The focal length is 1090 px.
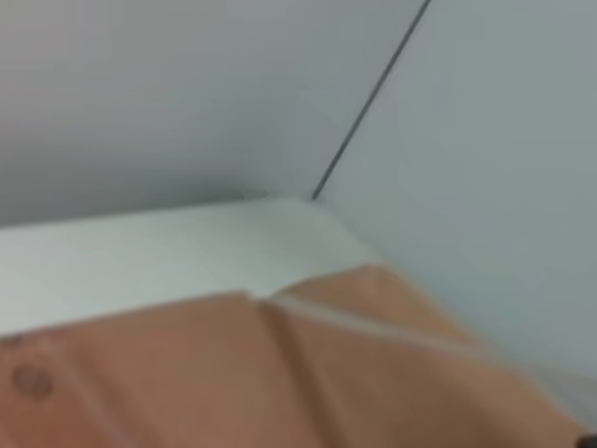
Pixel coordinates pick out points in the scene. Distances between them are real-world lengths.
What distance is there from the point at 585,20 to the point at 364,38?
161mm

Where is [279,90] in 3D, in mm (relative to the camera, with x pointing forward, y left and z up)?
(814, 14, 98)

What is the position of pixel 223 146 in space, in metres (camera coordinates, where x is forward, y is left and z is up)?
(0.816, 0.056, 0.058)

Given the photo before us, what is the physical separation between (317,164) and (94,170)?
0.215m

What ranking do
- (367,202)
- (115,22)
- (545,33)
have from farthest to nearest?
(367,202)
(545,33)
(115,22)

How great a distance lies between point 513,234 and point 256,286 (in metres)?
0.200

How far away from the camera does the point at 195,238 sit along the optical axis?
30.24 inches

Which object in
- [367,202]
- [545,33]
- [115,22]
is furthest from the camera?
[367,202]

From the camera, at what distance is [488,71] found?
32.16 inches

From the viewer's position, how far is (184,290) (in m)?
0.700

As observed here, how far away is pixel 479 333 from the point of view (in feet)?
2.744

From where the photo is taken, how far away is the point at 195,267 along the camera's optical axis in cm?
73.1

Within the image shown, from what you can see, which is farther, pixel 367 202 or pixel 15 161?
pixel 367 202

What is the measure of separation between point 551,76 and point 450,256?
155 mm

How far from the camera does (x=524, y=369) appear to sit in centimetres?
81.4

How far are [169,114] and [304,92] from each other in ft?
0.396

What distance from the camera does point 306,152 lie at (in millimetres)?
879

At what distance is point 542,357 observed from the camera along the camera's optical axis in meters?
0.805

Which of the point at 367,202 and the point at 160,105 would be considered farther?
the point at 367,202

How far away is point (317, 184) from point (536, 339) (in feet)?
0.741

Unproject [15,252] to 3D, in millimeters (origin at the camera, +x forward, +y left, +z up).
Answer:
(644, 167, -17)

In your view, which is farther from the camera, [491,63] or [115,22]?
[491,63]

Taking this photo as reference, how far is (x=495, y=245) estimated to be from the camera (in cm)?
82.2
